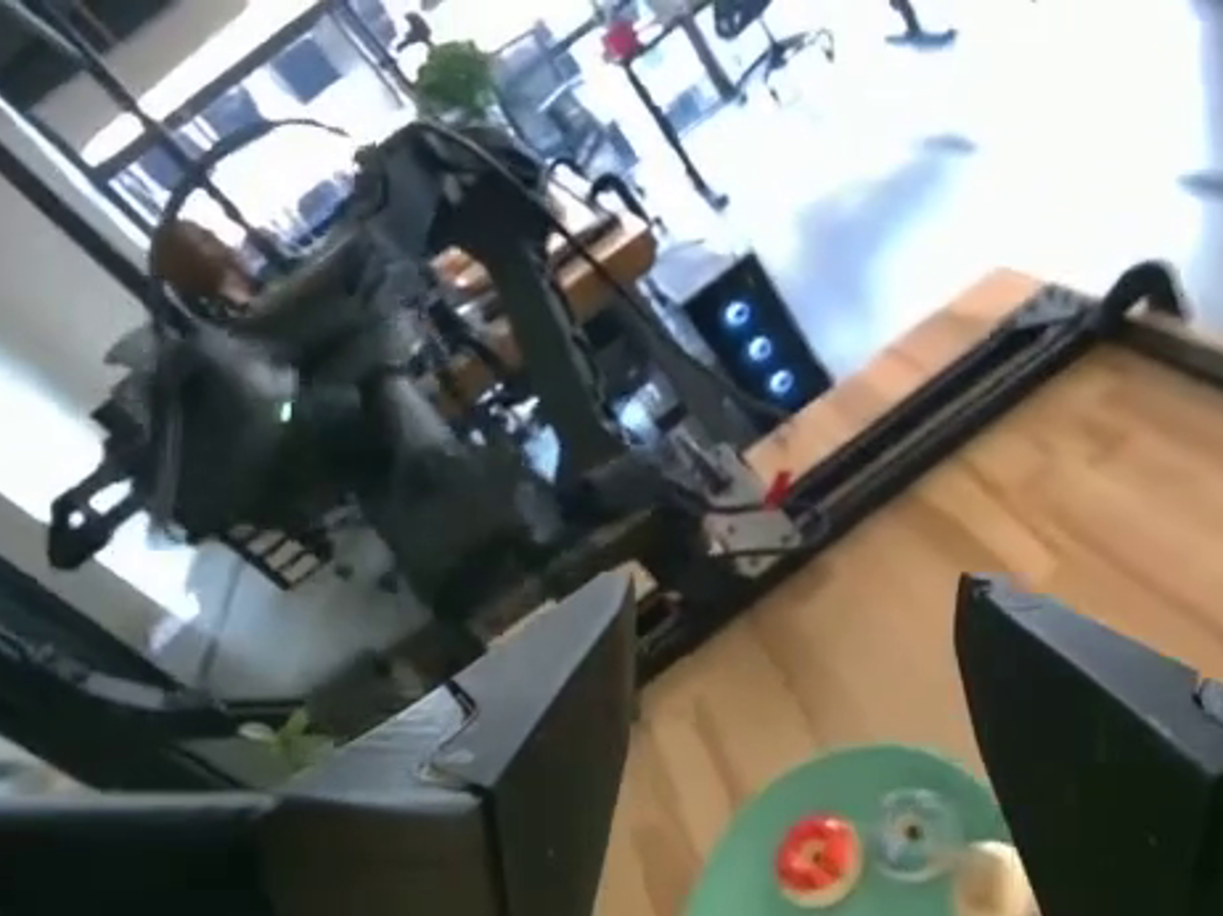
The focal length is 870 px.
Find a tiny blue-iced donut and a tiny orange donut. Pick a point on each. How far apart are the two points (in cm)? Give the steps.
Tiny blue-iced donut: pixel (922, 837), depth ≈ 43.8 cm
Tiny orange donut: pixel (821, 856), depth ≈ 46.1 cm
Gap across the image ≈ 5.3 cm
Depth gap = 46.1 − 43.8 = 2.3 cm
Straight-line distance = √(gap across the image² + depth gap²) = √(5.3² + 2.3²) = 5.8 cm
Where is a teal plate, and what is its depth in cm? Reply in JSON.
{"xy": [750, 909], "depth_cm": 47.5}
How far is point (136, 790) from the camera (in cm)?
56.0
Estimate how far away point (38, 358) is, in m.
3.310
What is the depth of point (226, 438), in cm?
33.9
